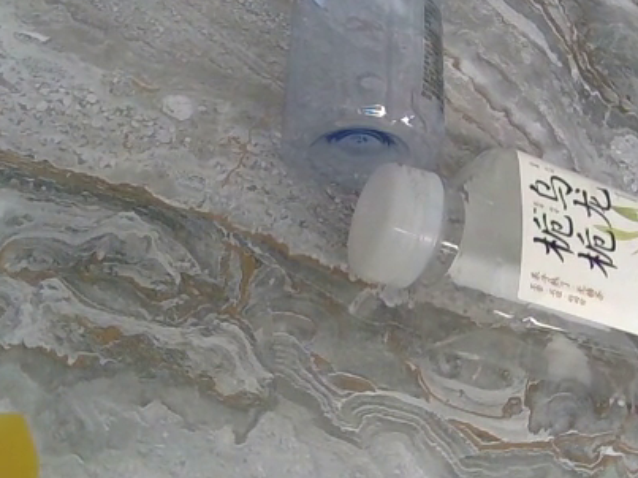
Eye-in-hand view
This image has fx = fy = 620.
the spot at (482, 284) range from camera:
0.205 metres
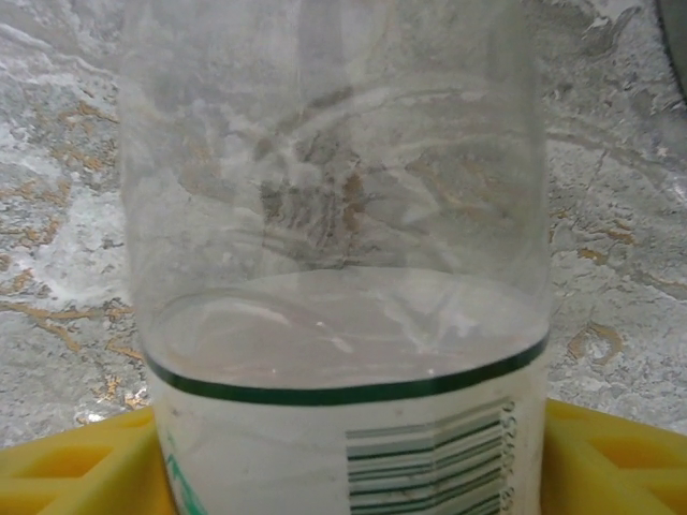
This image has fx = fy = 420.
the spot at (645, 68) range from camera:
0.099 metres
